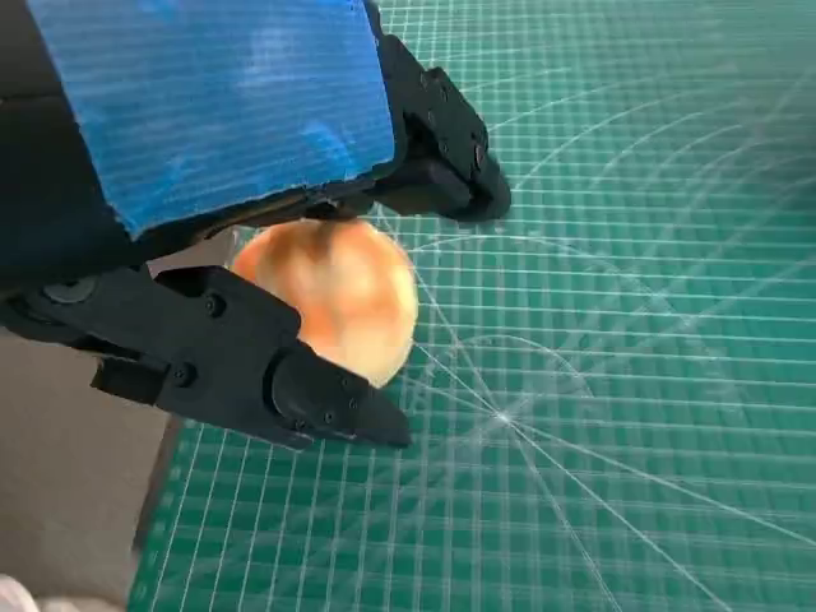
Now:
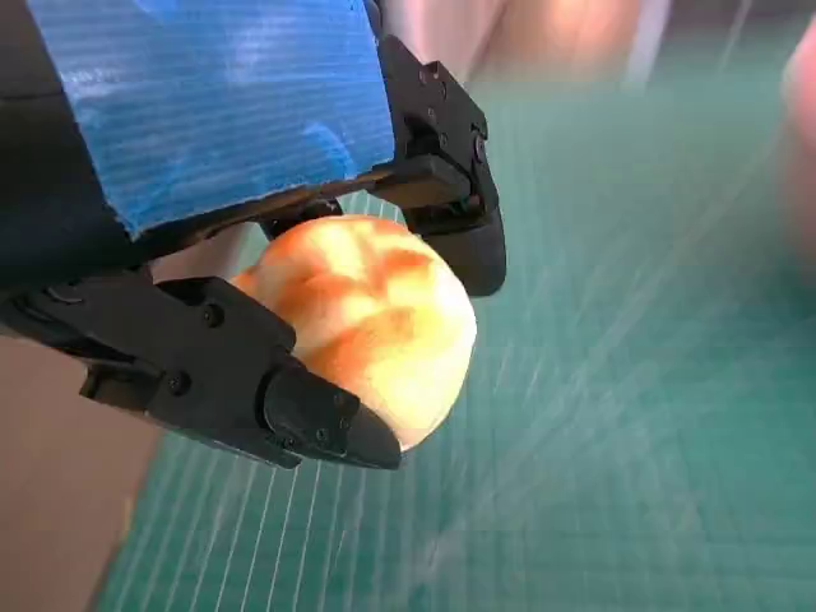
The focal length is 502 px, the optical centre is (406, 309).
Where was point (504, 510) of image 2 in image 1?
[610, 336]
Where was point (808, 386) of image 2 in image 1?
out of view
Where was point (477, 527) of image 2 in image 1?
[583, 350]
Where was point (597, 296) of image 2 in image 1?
[702, 133]
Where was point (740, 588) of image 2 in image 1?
out of view
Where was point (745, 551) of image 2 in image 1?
out of view
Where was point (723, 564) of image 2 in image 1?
out of view
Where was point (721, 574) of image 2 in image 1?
out of view
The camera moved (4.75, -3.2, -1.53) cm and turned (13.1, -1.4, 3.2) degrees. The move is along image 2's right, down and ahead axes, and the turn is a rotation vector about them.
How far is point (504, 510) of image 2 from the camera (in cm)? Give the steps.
In image 1: (610, 336)
Lens distortion: small
Without the rotation = (610, 336) rotated by (-13.1, 1.4, -3.2) degrees = (637, 443)
Shift in x = 637 - 504 = 133 px
Pixels from centre = 637 - 406 = 231 px
Depth = (focal length × move right - pixels from centre × move ahead) / shift = (502 × 4.75 - 231 × (-1.53)) / 133 = (2384.5 - (-353.43)) / 133 = 2737.93 / 133 = 20.6 cm
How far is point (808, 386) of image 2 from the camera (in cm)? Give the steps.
In image 1: out of view, so can't triangulate
Estimated depth ≈ 22.9 cm
